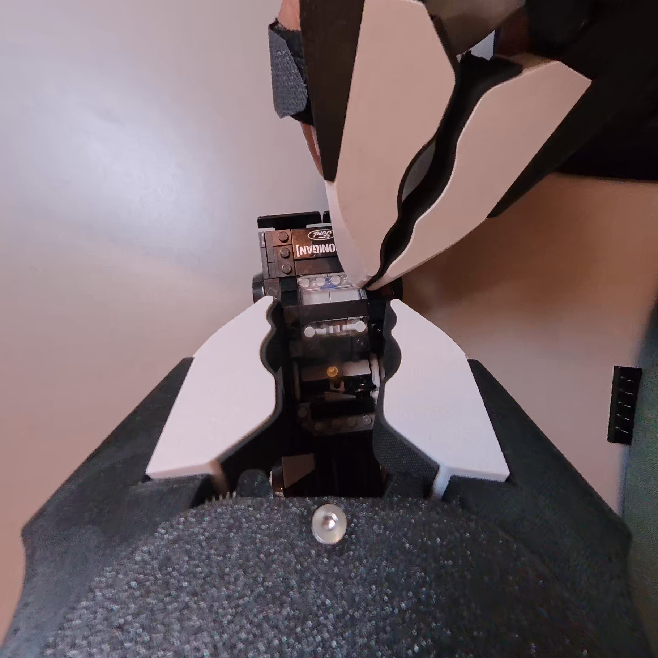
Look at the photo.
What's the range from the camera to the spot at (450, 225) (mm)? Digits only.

103

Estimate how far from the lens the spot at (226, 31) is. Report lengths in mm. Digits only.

167

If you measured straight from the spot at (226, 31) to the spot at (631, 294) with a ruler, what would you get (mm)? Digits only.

296

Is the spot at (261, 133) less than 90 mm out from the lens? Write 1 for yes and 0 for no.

0

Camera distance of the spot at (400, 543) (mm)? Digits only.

47

